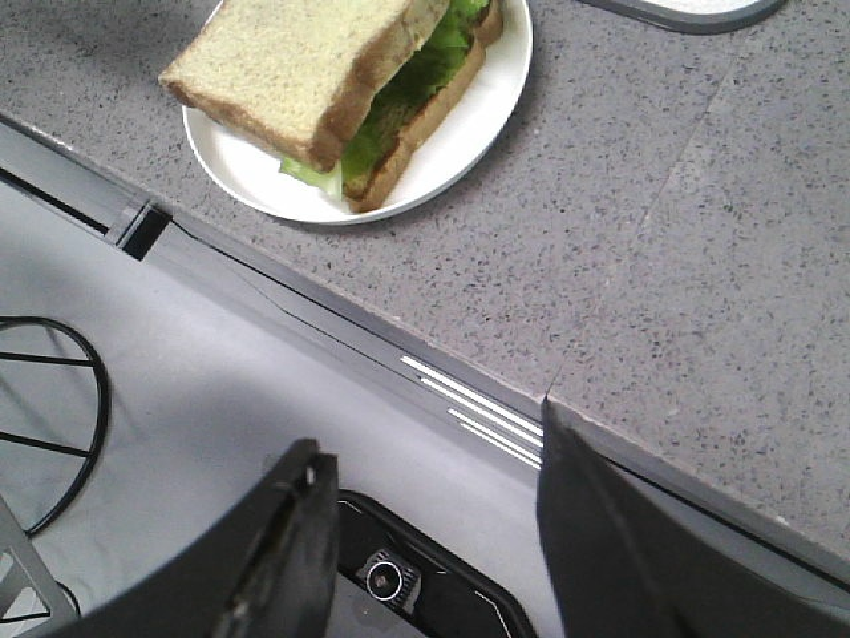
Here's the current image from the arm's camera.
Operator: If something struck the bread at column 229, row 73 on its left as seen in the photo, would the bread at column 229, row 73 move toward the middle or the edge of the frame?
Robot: the middle
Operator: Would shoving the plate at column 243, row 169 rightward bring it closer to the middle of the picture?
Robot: yes
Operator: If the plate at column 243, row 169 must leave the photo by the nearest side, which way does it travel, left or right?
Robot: left
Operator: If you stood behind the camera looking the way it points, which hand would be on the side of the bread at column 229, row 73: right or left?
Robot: left
